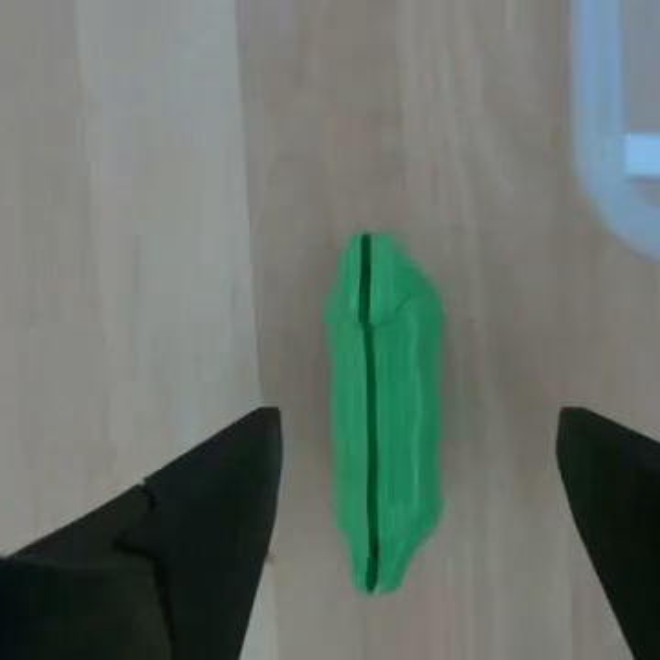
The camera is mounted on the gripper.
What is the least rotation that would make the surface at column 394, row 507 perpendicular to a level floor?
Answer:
85°.
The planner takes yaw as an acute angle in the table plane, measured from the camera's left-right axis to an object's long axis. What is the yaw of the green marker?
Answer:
90°.
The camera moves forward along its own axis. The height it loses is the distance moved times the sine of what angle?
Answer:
87°.
